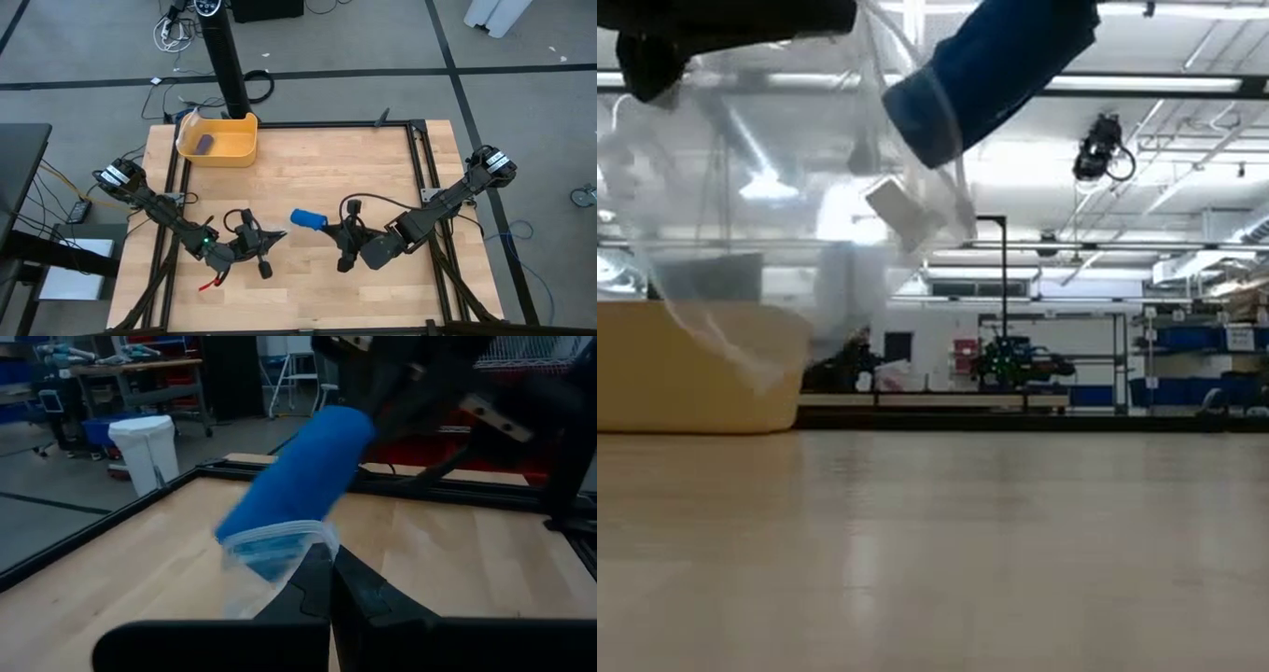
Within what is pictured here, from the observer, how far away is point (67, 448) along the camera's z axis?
347.2cm

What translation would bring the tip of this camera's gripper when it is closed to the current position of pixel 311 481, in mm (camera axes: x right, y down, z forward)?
(-5, -32, 45)

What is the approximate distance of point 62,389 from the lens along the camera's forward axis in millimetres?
3033

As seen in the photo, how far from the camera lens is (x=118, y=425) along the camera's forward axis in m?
2.20

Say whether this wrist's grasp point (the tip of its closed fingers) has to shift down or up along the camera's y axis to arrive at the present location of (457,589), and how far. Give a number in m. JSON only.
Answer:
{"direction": "down", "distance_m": 0.081}

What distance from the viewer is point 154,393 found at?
3236 mm

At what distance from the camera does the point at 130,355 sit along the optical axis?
334.0 centimetres

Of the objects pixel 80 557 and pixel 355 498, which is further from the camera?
pixel 355 498

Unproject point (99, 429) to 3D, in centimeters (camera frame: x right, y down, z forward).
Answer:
(-179.0, -68.5, 266.5)

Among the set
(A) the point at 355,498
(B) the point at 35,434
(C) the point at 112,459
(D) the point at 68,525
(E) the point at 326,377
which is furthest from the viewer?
(B) the point at 35,434

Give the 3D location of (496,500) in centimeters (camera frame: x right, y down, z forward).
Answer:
(34.6, -1.1, 52.8)

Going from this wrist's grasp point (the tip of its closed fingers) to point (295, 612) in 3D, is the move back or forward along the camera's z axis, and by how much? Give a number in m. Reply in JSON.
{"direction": "back", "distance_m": 0.049}

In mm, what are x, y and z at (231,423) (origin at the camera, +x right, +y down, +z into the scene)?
(-1035, -1258, 4552)

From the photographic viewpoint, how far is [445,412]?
0.21m

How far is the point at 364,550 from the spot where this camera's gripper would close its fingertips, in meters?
0.35

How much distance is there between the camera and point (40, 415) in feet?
11.23

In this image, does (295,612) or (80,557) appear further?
(80,557)

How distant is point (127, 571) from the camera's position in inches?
16.88

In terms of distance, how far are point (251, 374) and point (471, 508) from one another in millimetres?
4373

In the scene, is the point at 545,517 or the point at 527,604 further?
the point at 545,517

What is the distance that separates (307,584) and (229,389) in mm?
4620

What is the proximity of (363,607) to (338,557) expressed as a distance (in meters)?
0.03

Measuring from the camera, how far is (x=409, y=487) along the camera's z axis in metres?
0.58

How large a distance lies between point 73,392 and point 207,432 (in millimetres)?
1436

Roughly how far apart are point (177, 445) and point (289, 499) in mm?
3851

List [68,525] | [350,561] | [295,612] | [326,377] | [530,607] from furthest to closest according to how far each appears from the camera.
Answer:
1. [326,377]
2. [68,525]
3. [530,607]
4. [350,561]
5. [295,612]

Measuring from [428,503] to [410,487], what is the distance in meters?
0.04
